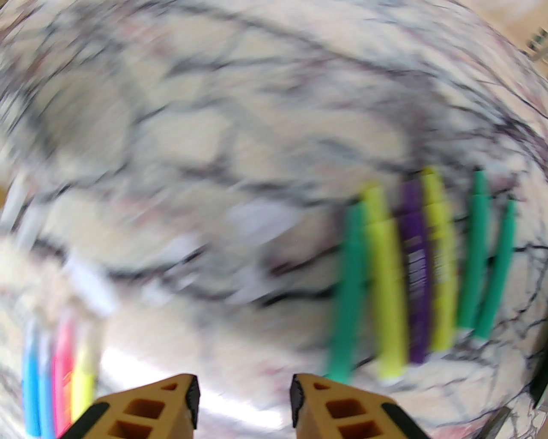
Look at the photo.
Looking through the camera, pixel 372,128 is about 167 mm away.
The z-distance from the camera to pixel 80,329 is 154 mm.
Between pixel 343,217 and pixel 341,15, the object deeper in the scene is pixel 341,15.
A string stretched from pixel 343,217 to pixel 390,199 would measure 34 mm.
